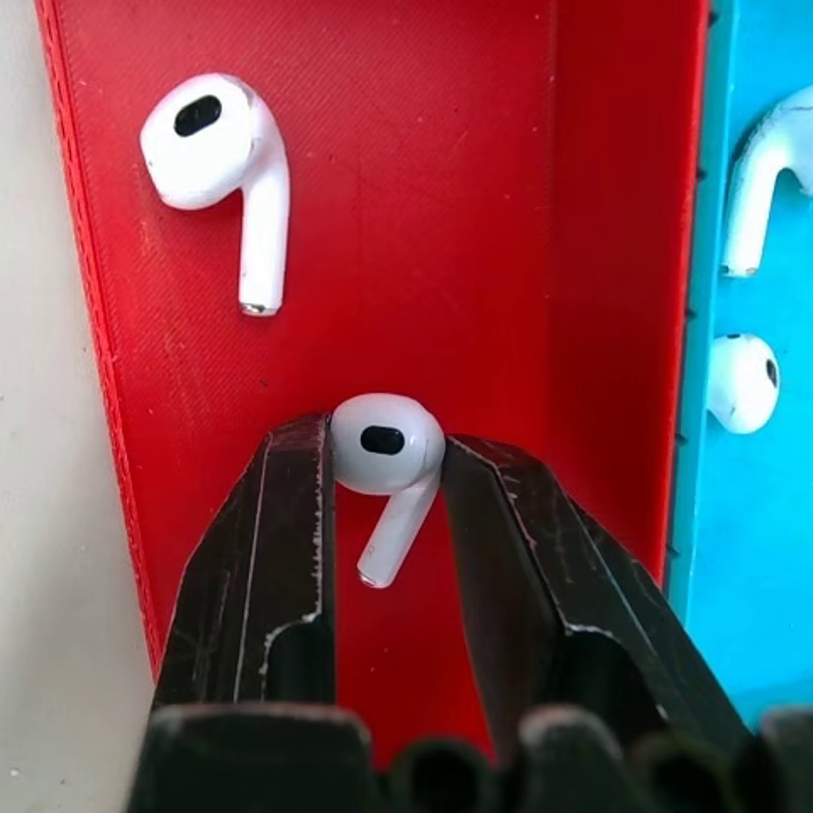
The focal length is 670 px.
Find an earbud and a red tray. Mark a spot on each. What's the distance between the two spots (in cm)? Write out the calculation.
Earbud: at (210, 139), depth: about 8.1 cm
Red tray: at (493, 153), depth: about 9.9 cm
Difference across the image: about 3.9 cm
Depth difference = 9.9 - 8.1 = 1.8 cm
Straight-line distance = sqrt(difference across the image^2 + depth difference^2) = sqrt(3.9^2 + 1.8^2) = 4.3 cm
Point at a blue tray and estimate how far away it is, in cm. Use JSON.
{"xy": [779, 507], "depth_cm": 12.5}
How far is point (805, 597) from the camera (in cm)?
13.1
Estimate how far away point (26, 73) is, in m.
0.088
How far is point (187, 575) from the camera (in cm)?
6.5
